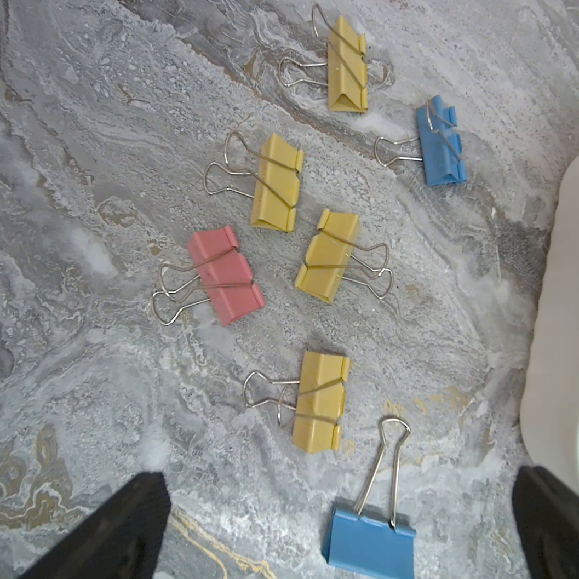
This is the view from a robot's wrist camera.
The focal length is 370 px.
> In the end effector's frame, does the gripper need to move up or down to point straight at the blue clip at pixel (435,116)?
up
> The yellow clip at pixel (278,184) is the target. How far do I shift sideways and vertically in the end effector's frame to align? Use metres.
left by 0.037 m / up by 0.033 m
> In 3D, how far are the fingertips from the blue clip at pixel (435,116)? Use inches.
~8.3 in
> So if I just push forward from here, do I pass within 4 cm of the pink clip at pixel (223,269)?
no
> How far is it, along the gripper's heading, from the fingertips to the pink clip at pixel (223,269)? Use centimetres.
~12.3 cm
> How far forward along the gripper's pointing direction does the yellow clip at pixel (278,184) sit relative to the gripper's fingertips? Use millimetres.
~155 mm
